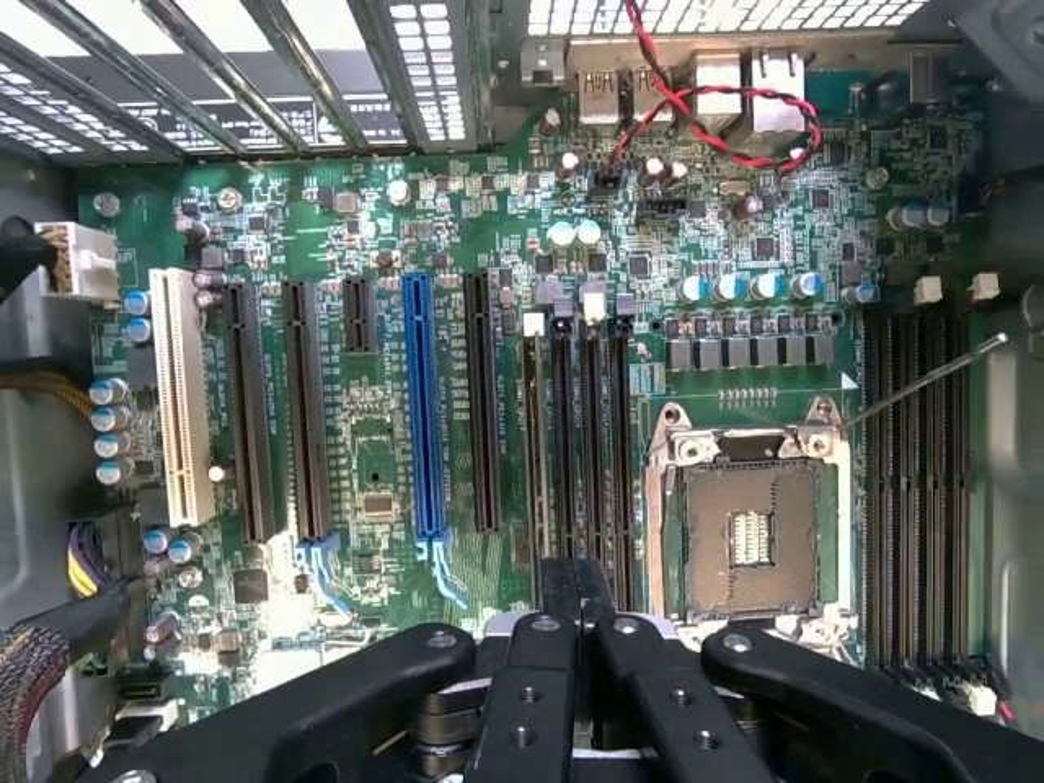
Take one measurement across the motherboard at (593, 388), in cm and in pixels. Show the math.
True span ≈ 27.3 cm
Edges: (103, 430), (865, 365)
Span in pixels = √((865 - 103)² + (430 - 365)²) = 765 px
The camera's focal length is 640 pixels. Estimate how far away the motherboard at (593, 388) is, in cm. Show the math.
Distance from the camera = focal length × true span / span in pixels = 640 × 27.3 / 765 = 22.8 cm
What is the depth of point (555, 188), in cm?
22.7
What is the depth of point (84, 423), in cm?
22.4
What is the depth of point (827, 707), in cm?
8.8
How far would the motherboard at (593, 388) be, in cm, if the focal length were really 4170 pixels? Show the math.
Distance from the camera = focal length × true span / span in pixels = 4170 × 27.3 / 765 = 148.8 cm
